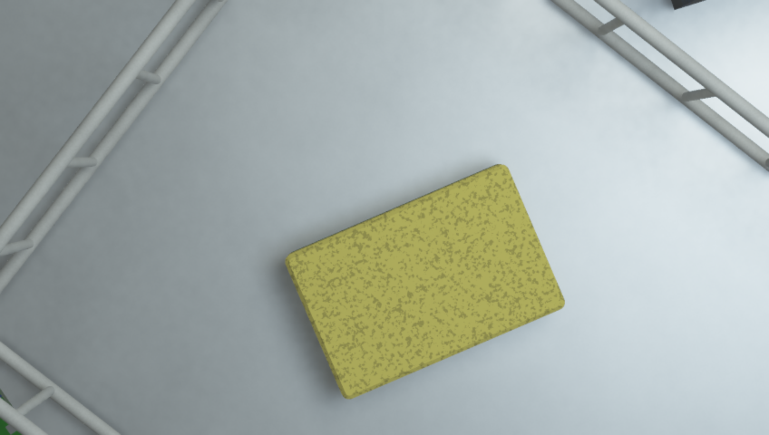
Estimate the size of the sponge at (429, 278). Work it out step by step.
Actual size ≈ 11.1 cm
Edge pixels: (314, 328), (535, 233)
Size in the image = sqrt((535 - 314)^2 + (328 - 233)^2) = 241 px
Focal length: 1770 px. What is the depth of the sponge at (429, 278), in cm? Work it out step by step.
Depth = focal length * actual size / size in the image = 1770 * 11.1 / 241 = 81.5 cm
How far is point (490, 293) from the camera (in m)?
0.819
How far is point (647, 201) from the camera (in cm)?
84.2
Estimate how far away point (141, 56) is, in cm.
74.4
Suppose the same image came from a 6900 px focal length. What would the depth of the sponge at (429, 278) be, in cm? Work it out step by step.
Depth = focal length * actual size / size in the image = 6900 * 11.1 / 241 = 317.8 cm
